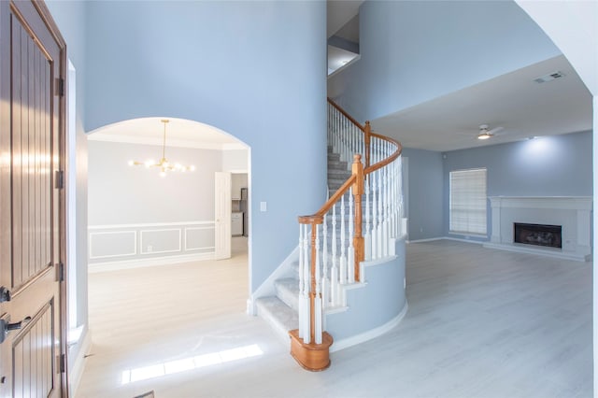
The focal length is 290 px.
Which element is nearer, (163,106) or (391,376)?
(391,376)

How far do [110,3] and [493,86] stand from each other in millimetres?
4501

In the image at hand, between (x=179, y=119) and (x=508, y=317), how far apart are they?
4.33 meters

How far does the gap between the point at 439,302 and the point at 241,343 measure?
2586 millimetres

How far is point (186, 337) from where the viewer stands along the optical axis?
2.87m

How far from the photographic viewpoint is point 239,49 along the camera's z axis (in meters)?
3.45

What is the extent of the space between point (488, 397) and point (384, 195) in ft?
6.04

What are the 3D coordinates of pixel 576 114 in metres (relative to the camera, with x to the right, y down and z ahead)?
(4.77, -1.45, 4.92)

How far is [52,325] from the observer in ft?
5.63

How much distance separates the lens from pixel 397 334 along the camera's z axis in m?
2.89

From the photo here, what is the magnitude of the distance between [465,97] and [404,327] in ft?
10.8

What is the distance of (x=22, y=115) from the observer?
1.32m

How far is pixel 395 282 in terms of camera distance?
3.11 m

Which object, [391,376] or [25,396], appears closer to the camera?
[25,396]

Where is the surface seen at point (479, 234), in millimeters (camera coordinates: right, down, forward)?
(5136, 995, 8148)

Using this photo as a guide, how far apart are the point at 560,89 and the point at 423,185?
4.95m

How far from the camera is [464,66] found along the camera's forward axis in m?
3.81

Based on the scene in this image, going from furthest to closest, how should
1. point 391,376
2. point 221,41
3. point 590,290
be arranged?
point 590,290, point 221,41, point 391,376

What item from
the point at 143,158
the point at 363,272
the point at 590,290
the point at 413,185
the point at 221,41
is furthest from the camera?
the point at 413,185

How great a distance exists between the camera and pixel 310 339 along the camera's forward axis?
2.39 meters

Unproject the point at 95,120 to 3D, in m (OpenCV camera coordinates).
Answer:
(-1.94, -0.76, 2.74)

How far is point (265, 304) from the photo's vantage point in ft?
10.9
